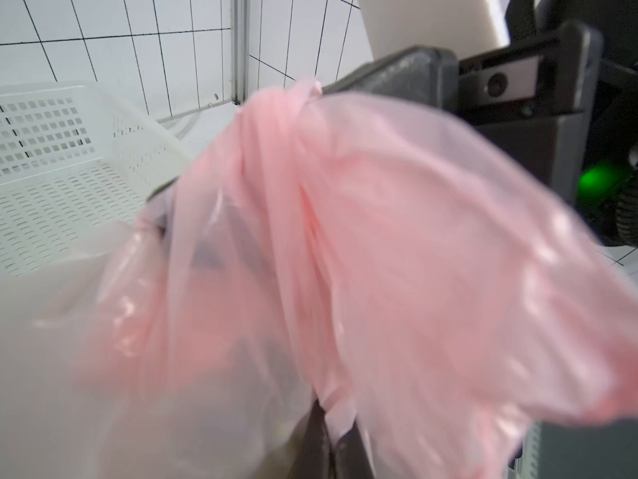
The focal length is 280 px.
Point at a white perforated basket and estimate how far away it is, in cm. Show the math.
Pixel: (38, 162)
Edge pixels: (46, 85), (52, 259)
Apparent size = √((52 - 46)² + (259 - 85)²) = 174 px
Real size ≈ 23.3 cm
Distance = focal length · real size / apparent size = 280 · 23.3 / 174 = 37.5 cm
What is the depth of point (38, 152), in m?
0.40
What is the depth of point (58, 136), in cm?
40.9
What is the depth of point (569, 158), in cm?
7.2
